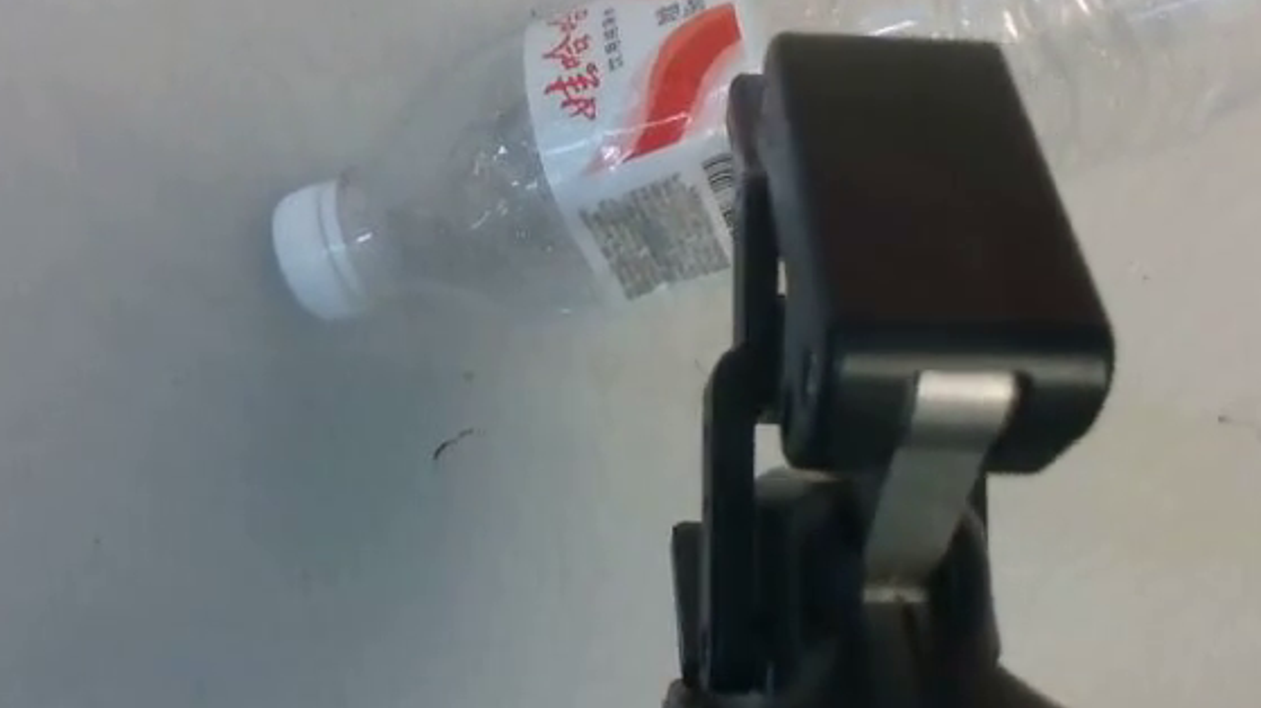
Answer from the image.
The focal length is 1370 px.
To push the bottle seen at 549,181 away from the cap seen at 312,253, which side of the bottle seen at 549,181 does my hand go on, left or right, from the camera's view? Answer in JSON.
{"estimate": "left"}

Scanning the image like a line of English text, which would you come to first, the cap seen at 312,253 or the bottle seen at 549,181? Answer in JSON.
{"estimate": "the cap"}

